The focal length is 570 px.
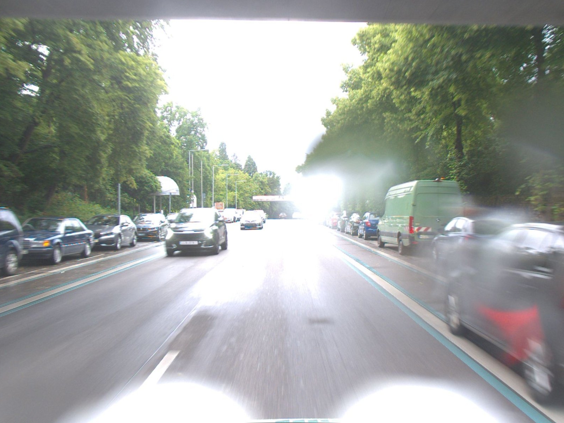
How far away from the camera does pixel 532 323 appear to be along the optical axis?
496 centimetres

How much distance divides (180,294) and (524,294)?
22.8ft

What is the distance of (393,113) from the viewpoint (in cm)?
3254

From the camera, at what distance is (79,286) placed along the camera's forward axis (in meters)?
12.5

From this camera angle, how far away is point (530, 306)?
16.0 feet

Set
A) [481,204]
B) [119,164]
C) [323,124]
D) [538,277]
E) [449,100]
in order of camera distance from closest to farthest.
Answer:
1. [538,277]
2. [449,100]
3. [119,164]
4. [481,204]
5. [323,124]

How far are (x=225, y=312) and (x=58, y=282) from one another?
6209 millimetres

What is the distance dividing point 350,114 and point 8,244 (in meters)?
23.1

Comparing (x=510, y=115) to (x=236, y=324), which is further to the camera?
(x=510, y=115)

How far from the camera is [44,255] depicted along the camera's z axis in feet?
56.3

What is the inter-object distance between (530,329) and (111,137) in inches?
1103

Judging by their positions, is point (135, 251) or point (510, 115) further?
point (510, 115)

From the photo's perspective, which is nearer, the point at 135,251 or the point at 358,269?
the point at 358,269

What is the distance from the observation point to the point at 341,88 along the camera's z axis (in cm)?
3970

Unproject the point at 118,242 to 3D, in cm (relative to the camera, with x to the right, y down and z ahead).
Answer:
(-686, 123, 2395)

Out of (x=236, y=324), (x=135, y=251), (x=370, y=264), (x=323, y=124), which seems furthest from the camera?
(x=323, y=124)

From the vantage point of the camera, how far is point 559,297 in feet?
14.8

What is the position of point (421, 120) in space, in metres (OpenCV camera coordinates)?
(6.18, -3.87, 25.15)

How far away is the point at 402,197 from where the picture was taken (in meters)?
21.7

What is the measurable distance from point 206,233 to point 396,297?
11.2 metres

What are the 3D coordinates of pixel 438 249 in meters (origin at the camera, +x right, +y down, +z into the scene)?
(4.68, 1.09, 16.98)

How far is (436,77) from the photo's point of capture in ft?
57.5

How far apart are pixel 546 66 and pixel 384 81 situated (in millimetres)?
5247
